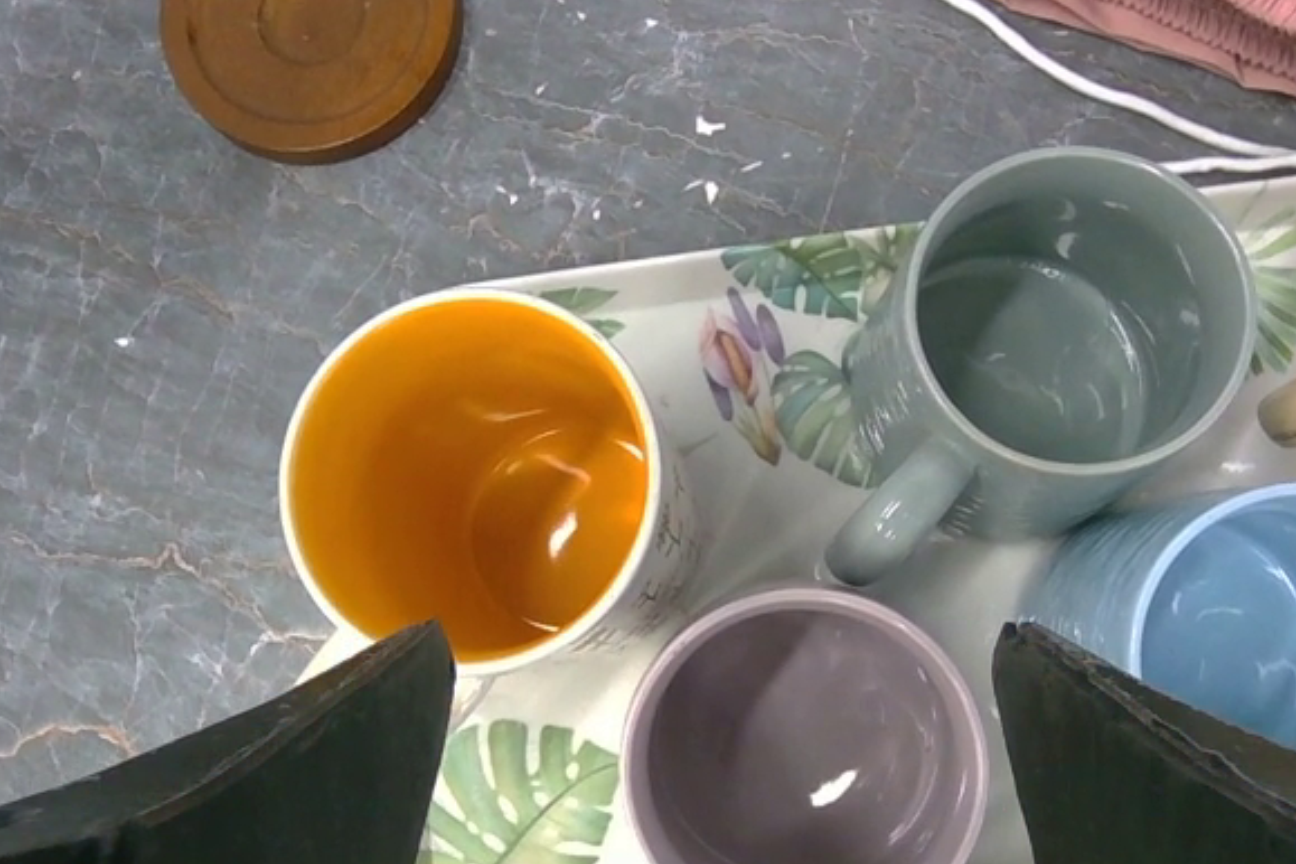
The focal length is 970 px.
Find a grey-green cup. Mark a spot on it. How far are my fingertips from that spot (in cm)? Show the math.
Where the fingertips would meet: pixel (719, 643), depth ≈ 15.0 cm
Grey-green cup: pixel (1046, 363), depth ≈ 33.1 cm
Forward = object depth - fingertip depth = 33.1 - 15.0 = 18.1 cm
Right of the fingertips ≈ 11.0 cm
Down from the fingertips ≈ -7.5 cm
Distance = √(forward² + right² + down²) = √(18.1² + 11.0² + (-7.5)²) = 22.5 cm
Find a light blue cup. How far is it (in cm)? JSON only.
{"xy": [1276, 598], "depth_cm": 31.1}
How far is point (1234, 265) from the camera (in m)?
0.25
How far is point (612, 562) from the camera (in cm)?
33.1
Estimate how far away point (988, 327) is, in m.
0.33
